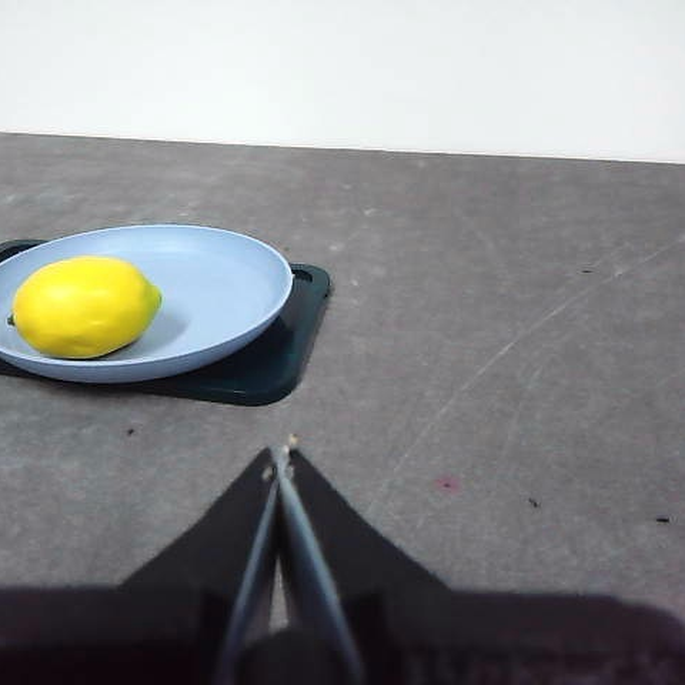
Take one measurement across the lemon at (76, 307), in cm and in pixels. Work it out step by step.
Real size ≈ 7.9 cm
Opposite edges: (10, 307), (159, 307)
Size in pixels = 159 - 10 = 149 px
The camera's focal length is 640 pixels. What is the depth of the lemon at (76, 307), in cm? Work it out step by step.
Distance = focal length · real size / size in pixels = 640 · 7.9 / 149 = 33.9 cm
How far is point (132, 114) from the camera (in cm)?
79.2
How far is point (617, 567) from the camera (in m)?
0.261
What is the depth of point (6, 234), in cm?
55.5
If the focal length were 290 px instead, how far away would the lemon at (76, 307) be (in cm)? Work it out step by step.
Distance = focal length · real size / size in pixels = 290 · 7.9 / 149 = 15.4 cm
